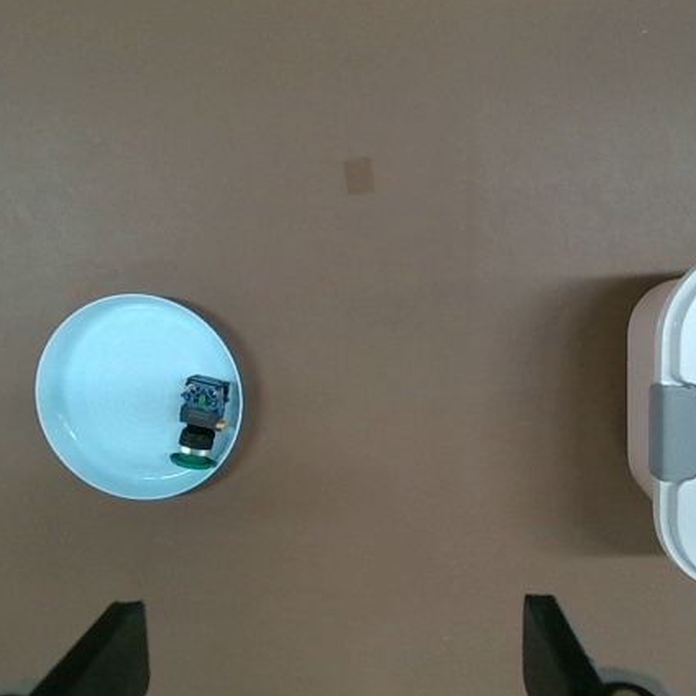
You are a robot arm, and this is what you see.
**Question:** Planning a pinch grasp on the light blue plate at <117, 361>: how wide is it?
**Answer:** 18.6cm.

